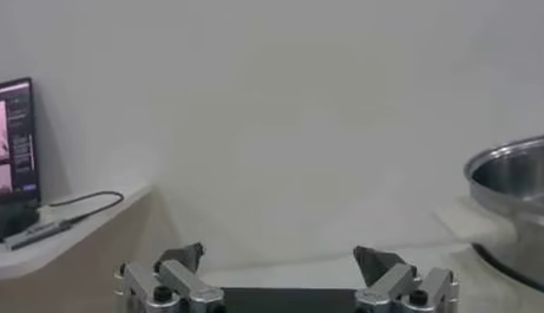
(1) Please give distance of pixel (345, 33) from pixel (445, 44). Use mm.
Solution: 173 mm or so.
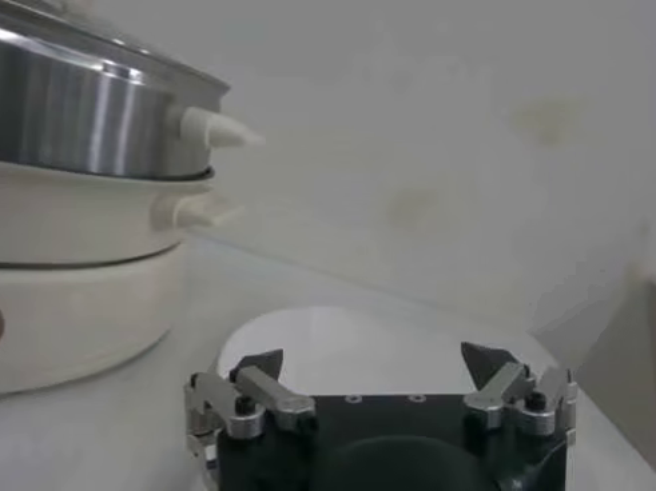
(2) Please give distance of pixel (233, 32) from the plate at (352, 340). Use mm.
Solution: 473 mm or so.
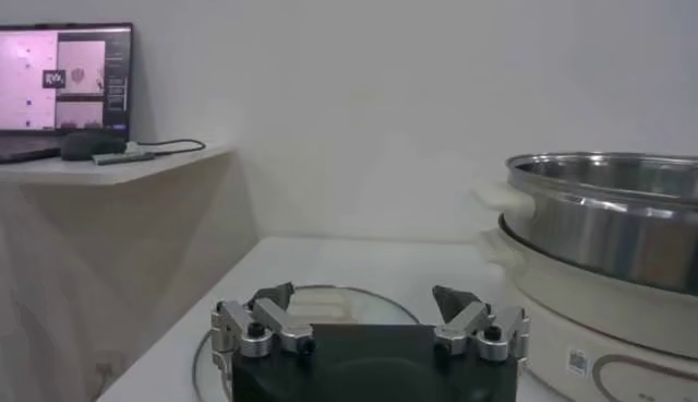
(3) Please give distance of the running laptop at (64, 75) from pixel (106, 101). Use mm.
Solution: 116 mm or so.
